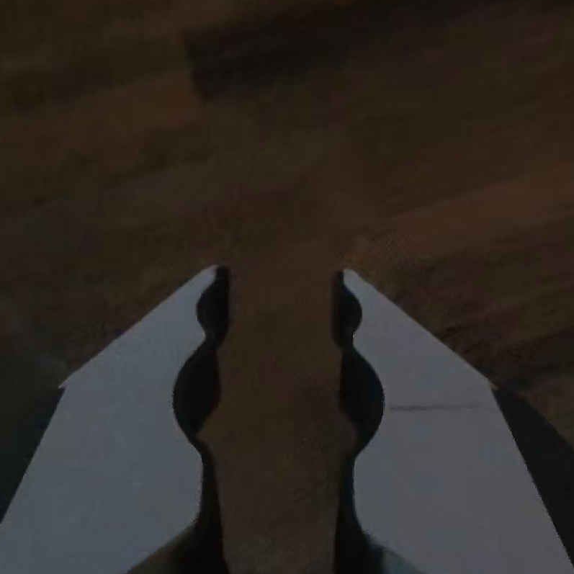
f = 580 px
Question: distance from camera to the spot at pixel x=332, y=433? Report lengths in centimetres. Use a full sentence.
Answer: The spot at pixel x=332, y=433 is at a depth of 70.6 cm.

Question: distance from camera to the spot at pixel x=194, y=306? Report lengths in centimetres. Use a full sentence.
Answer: The spot at pixel x=194, y=306 is at a depth of 11.7 cm.

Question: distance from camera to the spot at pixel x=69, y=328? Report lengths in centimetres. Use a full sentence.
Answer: The spot at pixel x=69, y=328 is at a depth of 77.0 cm.

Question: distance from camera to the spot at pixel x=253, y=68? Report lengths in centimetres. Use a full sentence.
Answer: The spot at pixel x=253, y=68 is at a depth of 93.2 cm.

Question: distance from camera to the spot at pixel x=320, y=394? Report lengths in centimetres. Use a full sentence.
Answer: The spot at pixel x=320, y=394 is at a depth of 72.6 cm.

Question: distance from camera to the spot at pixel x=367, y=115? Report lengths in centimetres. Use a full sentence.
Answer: The spot at pixel x=367, y=115 is at a depth of 89.1 cm.

